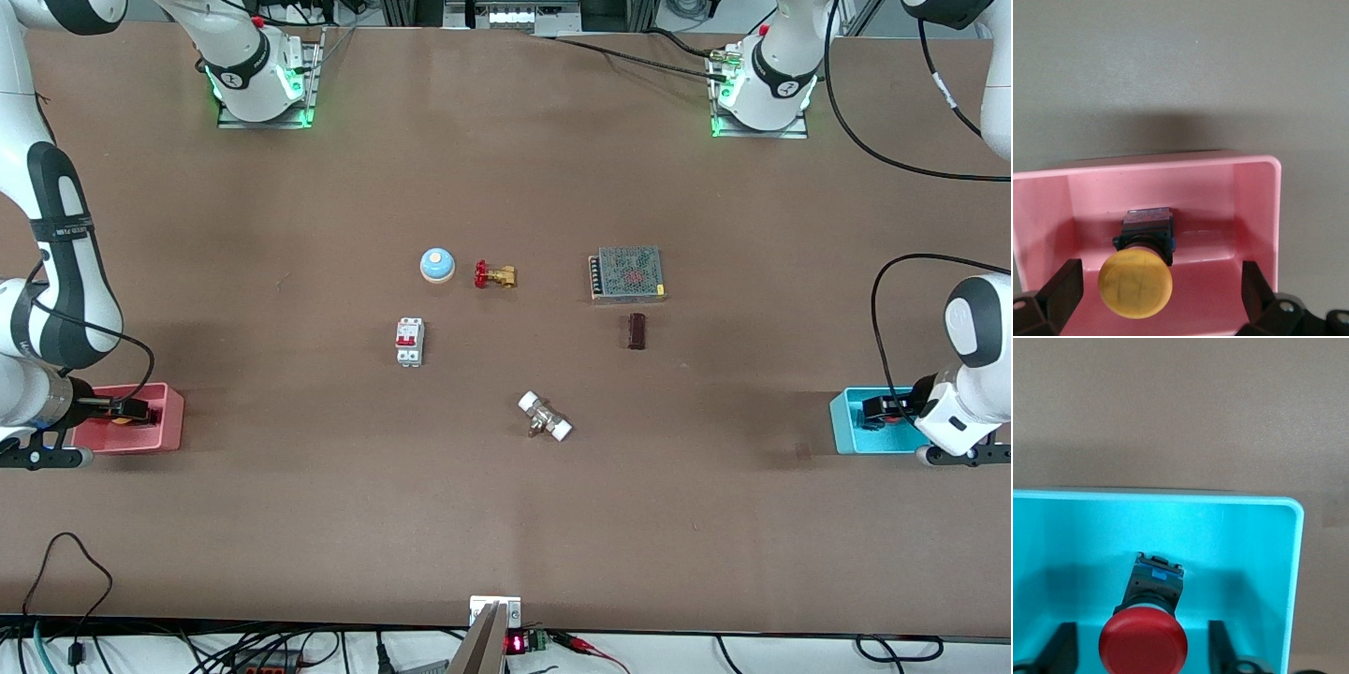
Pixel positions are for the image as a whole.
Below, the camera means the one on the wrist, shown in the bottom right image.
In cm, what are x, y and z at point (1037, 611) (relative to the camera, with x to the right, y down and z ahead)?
(-8.7, 6.4, 19.8)

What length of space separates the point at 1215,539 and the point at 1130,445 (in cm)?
7.9

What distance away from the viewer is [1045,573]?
0.207m

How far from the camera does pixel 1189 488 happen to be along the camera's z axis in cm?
20.7

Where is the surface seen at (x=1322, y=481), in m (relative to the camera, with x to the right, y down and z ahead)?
(0.086, -0.015, 0.210)

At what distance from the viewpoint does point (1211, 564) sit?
0.709ft

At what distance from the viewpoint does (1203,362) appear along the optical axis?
194 millimetres

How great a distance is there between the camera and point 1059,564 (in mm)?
211

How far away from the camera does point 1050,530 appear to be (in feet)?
0.672

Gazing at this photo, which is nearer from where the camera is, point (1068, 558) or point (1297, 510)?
point (1297, 510)

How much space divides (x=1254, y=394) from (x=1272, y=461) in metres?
0.041

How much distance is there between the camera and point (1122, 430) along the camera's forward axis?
0.199 meters

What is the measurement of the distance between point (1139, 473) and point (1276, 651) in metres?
0.122

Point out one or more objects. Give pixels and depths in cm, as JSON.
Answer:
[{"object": "red button", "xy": [1143, 647], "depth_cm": 13.7}]

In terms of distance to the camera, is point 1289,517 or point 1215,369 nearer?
point 1289,517

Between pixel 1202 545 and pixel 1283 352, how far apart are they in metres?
0.122

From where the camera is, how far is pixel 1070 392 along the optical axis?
7.65 inches

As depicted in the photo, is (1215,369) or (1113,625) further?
(1215,369)
